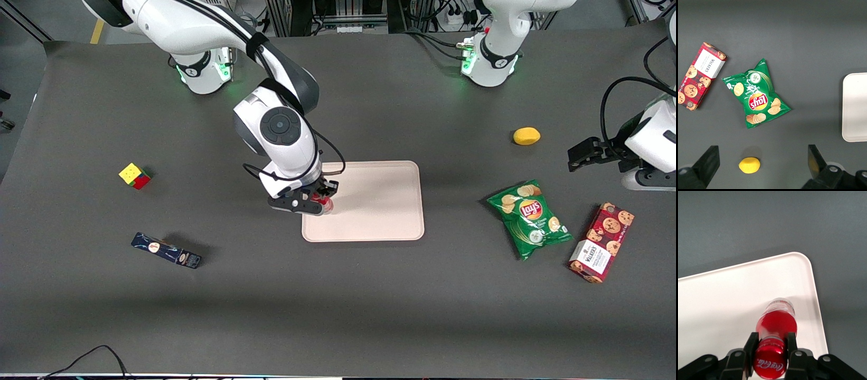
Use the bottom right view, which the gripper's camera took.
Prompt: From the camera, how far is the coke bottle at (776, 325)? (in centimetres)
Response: 17.0 centimetres.

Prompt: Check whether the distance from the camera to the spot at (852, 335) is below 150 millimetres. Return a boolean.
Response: False

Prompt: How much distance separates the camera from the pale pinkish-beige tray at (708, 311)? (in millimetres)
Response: 364 millimetres.

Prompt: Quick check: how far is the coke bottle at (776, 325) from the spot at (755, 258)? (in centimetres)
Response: 19.9 centimetres.

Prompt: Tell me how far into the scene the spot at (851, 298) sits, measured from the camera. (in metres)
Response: 0.329 metres.

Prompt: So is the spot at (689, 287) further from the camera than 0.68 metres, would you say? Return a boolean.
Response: False

